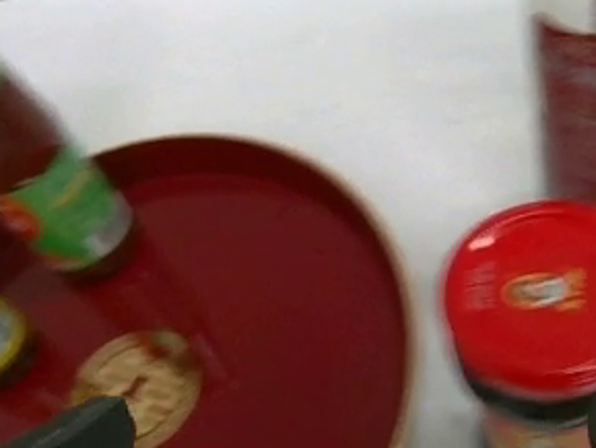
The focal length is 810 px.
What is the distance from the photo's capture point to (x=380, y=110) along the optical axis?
0.486 metres

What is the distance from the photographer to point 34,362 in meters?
0.445

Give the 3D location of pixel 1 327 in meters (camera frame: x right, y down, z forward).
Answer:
(-0.149, 0.053, 0.424)

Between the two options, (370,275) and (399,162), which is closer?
(370,275)

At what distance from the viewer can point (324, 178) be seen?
1.429 ft

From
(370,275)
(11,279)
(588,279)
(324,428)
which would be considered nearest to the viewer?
(588,279)

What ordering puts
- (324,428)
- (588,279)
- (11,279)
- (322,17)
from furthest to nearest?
(322,17), (11,279), (324,428), (588,279)

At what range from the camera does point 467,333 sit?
0.767 feet

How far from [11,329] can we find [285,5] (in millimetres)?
282

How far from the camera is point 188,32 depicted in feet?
1.915

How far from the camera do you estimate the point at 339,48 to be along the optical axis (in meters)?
0.529

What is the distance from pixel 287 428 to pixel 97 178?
0.547 feet

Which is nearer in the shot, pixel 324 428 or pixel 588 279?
pixel 588 279

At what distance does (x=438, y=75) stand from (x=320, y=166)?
10.8cm

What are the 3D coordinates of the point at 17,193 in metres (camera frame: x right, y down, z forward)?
(-0.133, -0.014, 0.405)

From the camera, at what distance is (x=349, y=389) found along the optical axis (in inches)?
14.89

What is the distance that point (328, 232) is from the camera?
1.440ft

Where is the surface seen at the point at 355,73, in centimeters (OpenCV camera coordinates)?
(3.7, -9.2, 51.1)

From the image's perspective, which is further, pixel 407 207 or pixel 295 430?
pixel 407 207

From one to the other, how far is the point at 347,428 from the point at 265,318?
79 mm

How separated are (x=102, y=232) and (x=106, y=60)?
0.189 meters

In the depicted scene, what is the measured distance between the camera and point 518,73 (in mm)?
473

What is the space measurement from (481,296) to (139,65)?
396 millimetres
